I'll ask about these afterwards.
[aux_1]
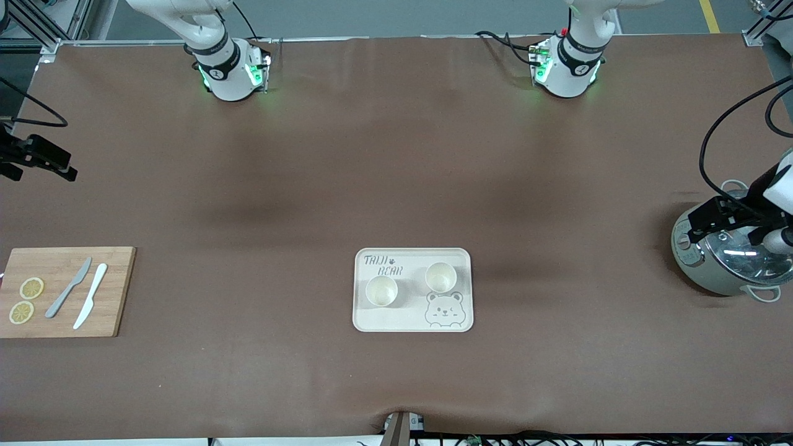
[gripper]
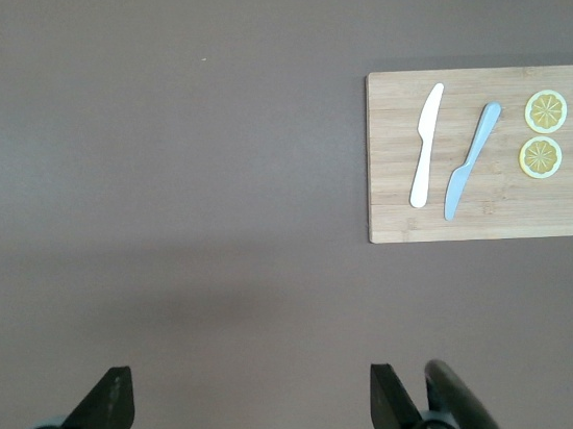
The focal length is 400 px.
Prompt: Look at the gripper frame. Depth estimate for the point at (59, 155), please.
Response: ~57.3 centimetres

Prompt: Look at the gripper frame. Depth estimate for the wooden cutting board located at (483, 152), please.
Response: ~57.2 centimetres

